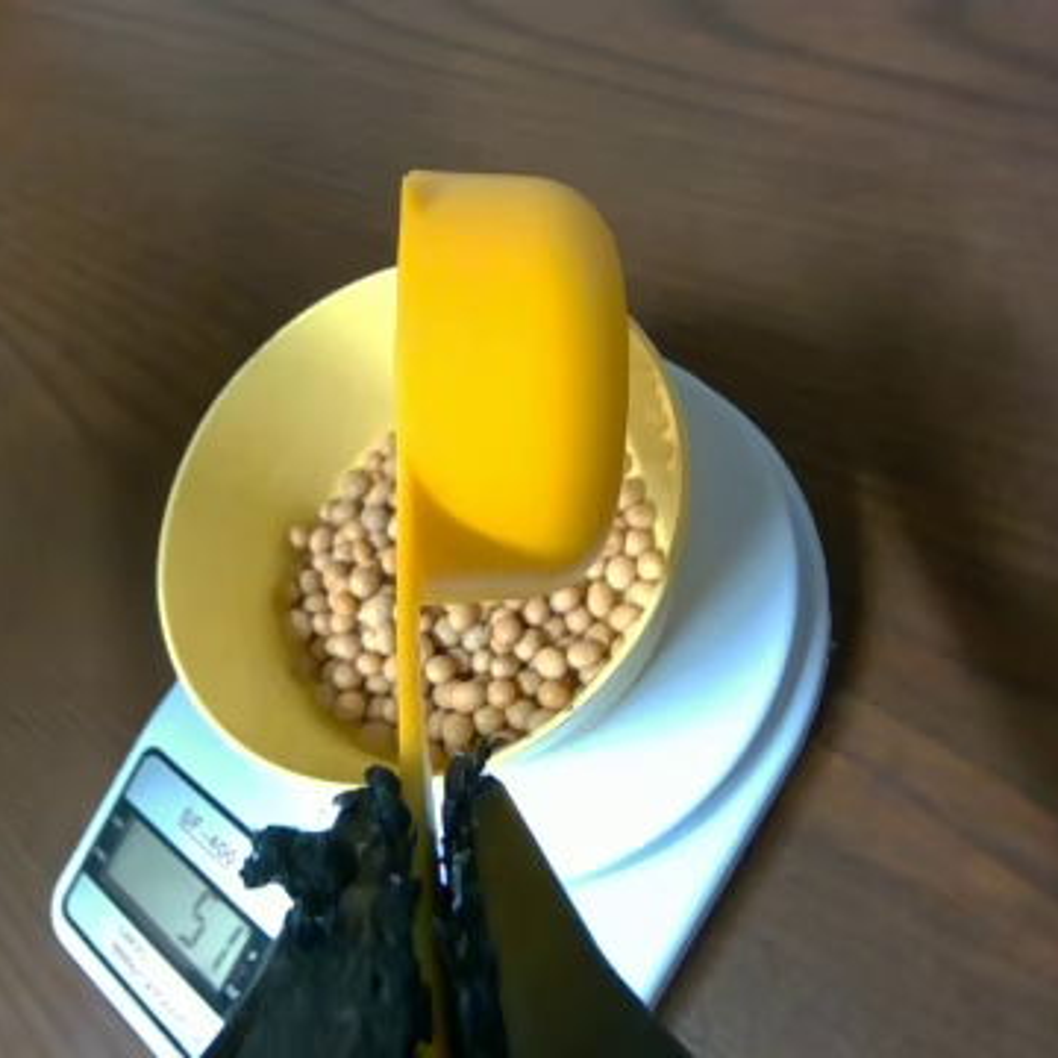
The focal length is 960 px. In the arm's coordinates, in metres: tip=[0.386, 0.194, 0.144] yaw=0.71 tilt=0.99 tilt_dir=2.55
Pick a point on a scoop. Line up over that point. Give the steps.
Scoop: at (504, 371)
Spot straight below the gripper: (638, 970)
Error right in the image ≈ 0.016 m (measured parallel to the ground, though from here the point appears left of the landing spot)
Error up in the image ≈ 0.054 m
Image right, in the arm's axes = (cos(yaw), sin(yaw)) = (cos(0.71), sin(0.71)) = (0.758, 0.652)
Image up, in the arm's axes = (-sin(yaw), cos(yaw)) = (-0.652, 0.758)
Move = error right × image right + error up × image up = 0.016 × (0.758, 0.652) + 0.054 × (-0.652, 0.758) = (-0.023, 0.051) m
Goal = tip + move = (0.386, 0.194) + (-0.023, 0.051) = (0.363, 0.245) m
Distance to move = √((-0.023)² + 0.051²) = 0.056 m
Lined up before the move (within 0.02 m)? 0.056 ≥ 0.02, so no
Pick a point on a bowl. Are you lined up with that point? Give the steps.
Bowl: at (239, 515)
Spot straight below the gripper: (638, 970)
Error right in the image ≈ -0.077 m
Error up in the image ≈ 0.101 m
Image right, in the arm's axes = (cos(yaw), sin(yaw)) = (cos(0.71), sin(0.71)) = (0.758, 0.652)
Image up, in the arm's axes = (-sin(yaw), cos(yaw)) = (-0.652, 0.758)
Move = error right × image right + error up × image up = -0.077 × (0.758, 0.652) + 0.101 × (-0.652, 0.758) = (-0.124, 0.026) m
Goal = tip + move = (0.386, 0.194) + (-0.124, 0.026) = (0.262, 0.220) m
Distance to move = √((-0.124)² + 0.026²) = 0.127 m
Lined up (within 0.02 m)? 0.127 ≥ 0.02, so no
